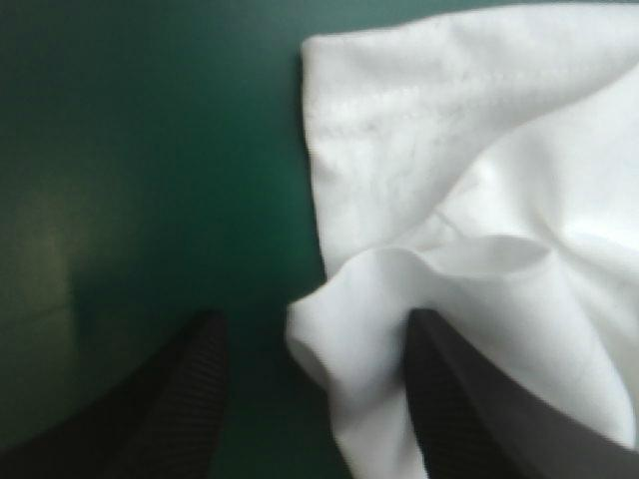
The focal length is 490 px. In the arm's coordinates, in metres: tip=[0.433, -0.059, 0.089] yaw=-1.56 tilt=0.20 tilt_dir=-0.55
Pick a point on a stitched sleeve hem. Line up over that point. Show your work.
Stitched sleeve hem: at (419, 105)
Going straight down, the gripper lands at: (322, 344)
Offset right in the image ≈ 0.026 m
Offset up in the image ≈ 0.057 m
Image right, in the arm's axes = (cos(yaw), sin(yaw)) = (cos(-1.56), sin(-1.56)) = (0.011, -1.000)
Image up, in the arm's axes = (-sin(yaw), cos(yaw)) = (1.000, 0.011)
Move = offset right * image right + offset up * image up = 0.026 * (0.011, -1.000) + 0.057 * (1.000, 0.011) = (0.057, -0.025) m
New position = tip + move = (0.433, -0.059) + (0.057, -0.025) = (0.490, -0.084) m
Distance to move = sqrt(0.057^2 + (-0.025)^2) = 0.062 m
Lined up before moving (within 0.02 m)? 0.062 >= 0.02, so no
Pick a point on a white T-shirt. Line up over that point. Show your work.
White T-shirt: at (479, 200)
Going straight down, the gripper lands at: (322, 344)
Offset right in the image ≈ 0.040 m
Offset up in the image ≈ 0.034 m
Image right, in the arm's axes = (cos(yaw), sin(yaw)) = (cos(-1.56), sin(-1.56)) = (0.011, -1.000)
Image up, in the arm's axes = (-sin(yaw), cos(yaw)) = (1.000, 0.011)
Move = offset right * image right + offset up * image up = 0.040 * (0.011, -1.000) + 0.034 * (1.000, 0.011) = (0.034, -0.040) m
New position = tip + move = (0.433, -0.059) + (0.034, -0.040) = (0.467, -0.099) m
Distance to move = sqrt(0.034^2 + (-0.040)^2) = 0.052 m
Lined up before moving (within 0.02 m)? 0.052 >= 0.02, so no
